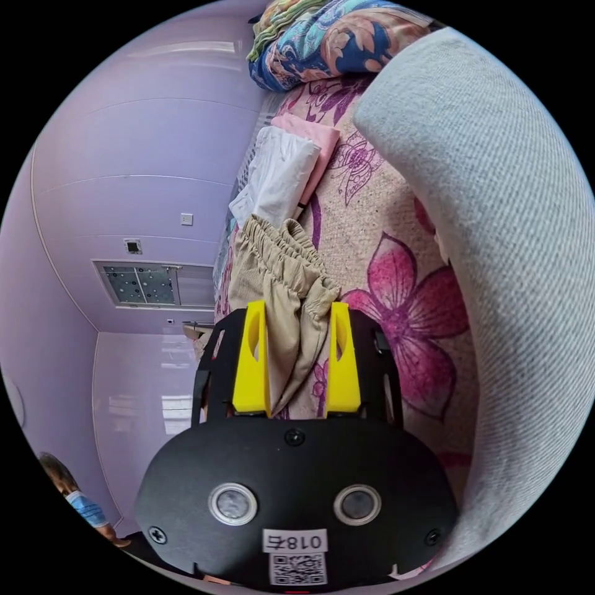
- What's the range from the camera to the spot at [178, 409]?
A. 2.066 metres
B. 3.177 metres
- A. 2.066 metres
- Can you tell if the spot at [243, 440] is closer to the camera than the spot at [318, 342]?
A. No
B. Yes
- B. Yes
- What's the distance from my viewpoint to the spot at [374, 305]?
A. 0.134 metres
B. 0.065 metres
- A. 0.134 metres
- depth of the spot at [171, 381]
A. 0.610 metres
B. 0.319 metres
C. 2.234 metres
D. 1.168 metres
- C. 2.234 metres
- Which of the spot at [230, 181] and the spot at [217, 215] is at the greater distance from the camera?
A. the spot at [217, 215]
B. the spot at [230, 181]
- A. the spot at [217, 215]
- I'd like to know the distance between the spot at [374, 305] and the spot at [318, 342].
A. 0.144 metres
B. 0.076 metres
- B. 0.076 metres
